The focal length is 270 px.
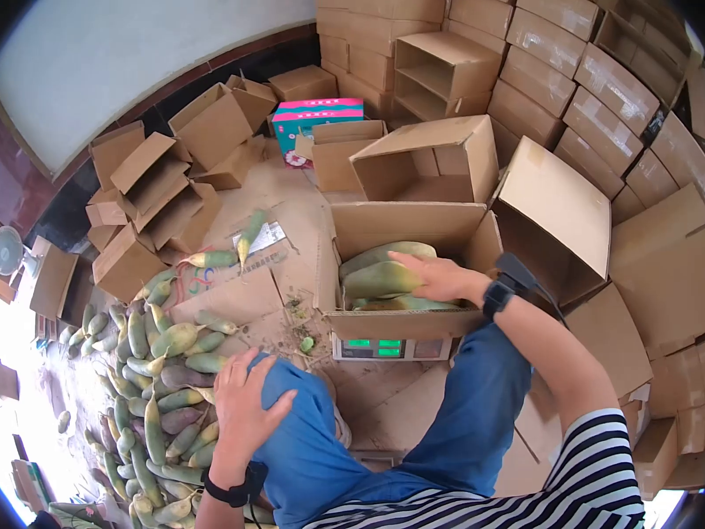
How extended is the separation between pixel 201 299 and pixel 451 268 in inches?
31.23

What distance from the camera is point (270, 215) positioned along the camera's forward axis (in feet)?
3.270

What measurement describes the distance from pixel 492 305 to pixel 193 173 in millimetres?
1172

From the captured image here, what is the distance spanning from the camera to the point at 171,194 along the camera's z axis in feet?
2.500

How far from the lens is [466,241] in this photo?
23.09 inches

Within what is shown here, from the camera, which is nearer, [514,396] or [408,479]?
[514,396]

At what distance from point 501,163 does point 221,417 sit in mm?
940

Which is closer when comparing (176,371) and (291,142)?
(176,371)

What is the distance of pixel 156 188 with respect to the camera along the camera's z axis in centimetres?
74.7

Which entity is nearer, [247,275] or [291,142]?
[247,275]

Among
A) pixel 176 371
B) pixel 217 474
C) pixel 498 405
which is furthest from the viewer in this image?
pixel 176 371

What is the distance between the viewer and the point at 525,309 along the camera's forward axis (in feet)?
0.948

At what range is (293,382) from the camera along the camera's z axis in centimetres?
35.5

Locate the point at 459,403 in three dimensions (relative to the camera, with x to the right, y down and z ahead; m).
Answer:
(0.158, 0.205, 0.343)

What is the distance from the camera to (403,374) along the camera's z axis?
0.735 meters

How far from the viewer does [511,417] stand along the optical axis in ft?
0.980

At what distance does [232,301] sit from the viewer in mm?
838

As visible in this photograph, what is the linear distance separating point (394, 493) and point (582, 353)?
320mm

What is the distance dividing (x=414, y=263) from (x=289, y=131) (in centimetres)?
75.9

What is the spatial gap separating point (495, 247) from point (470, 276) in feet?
0.582

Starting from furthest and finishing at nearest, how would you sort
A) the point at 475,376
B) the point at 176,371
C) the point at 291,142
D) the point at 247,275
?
the point at 291,142
the point at 247,275
the point at 176,371
the point at 475,376

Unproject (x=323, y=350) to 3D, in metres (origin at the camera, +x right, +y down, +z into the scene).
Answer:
(-0.087, 0.257, 0.778)

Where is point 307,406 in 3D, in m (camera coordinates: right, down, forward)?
(-0.066, 0.210, 0.358)
